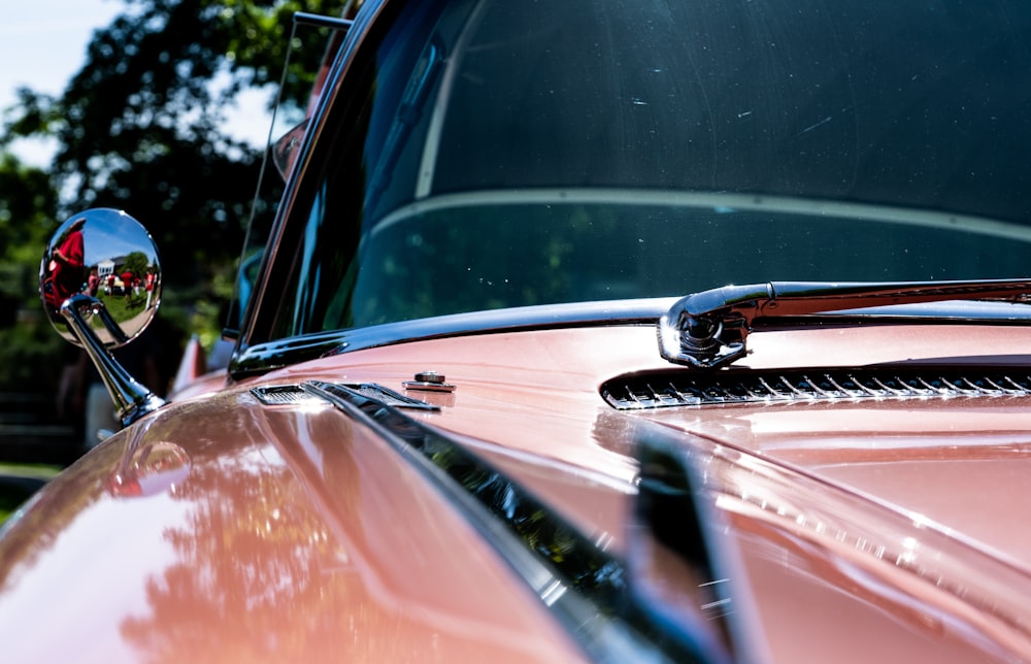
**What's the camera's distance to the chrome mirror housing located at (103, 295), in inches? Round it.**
It's 56 in away.

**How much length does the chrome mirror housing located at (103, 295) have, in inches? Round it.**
I make the chrome mirror housing located at (103, 295) about 7 in.

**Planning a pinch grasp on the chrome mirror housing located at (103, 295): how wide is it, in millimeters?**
About 102 mm.

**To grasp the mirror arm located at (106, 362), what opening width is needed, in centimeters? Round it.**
4 cm wide.

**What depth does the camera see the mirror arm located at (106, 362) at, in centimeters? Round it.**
About 143 cm from the camera.

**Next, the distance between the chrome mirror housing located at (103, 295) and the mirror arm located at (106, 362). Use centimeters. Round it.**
Approximately 6 cm.

